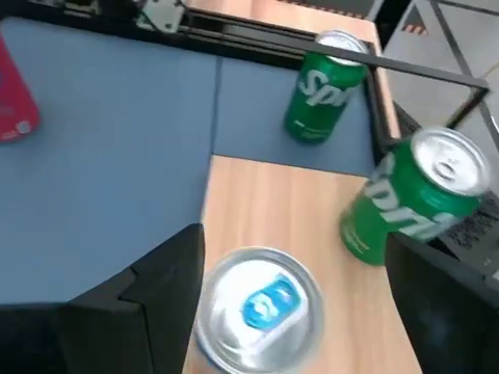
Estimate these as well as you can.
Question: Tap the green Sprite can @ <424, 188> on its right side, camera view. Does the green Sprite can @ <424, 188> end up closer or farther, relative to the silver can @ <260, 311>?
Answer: closer

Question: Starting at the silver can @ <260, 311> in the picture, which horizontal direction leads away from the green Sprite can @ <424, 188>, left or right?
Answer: left

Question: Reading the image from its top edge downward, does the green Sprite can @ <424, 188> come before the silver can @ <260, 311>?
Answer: yes

